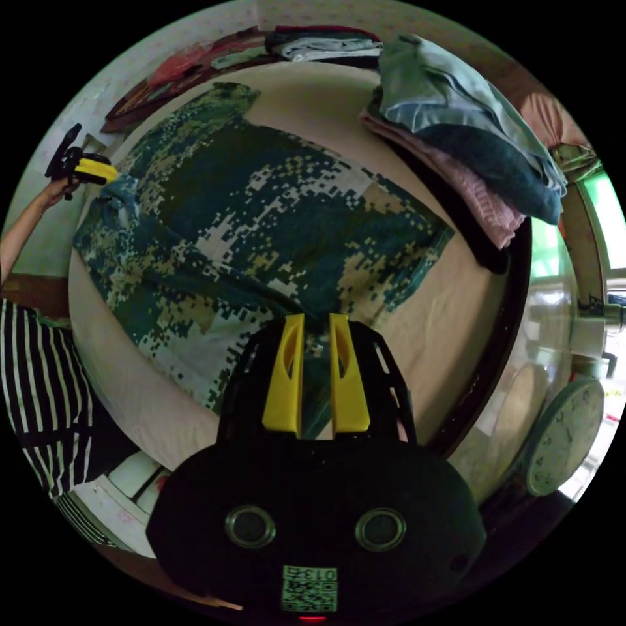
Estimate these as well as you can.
Q1. Could you check if the surface at (203, 310) is closer to the camera than 110 millimeters?
(A) No (B) Yes
A1. A

Q2. Is the separation between the surface at (216, 211) and the camera under 100 millimeters?
(A) Yes (B) No
A2. B

Q3. Taking 90 millimeters as the threshold, is the surface at (226, 197) beyond it from the camera?
(A) Yes (B) No
A3. A

Q4. Say the depth of the surface at (370, 267).
(A) 132 millimeters (B) 208 millimeters
A4. B

Q5. From where this photo was taken, how far away is the surface at (462, 284)?
(A) 216 millimeters (B) 136 millimeters
A5. A

Q6. depth from camera for the surface at (449, 185)
(A) 843 millimeters (B) 395 millimeters (C) 185 millimeters
A6. C

Q7. How much distance separates the camera from the surface at (321, 372)?
(A) 207 millimeters (B) 332 millimeters
A7. A

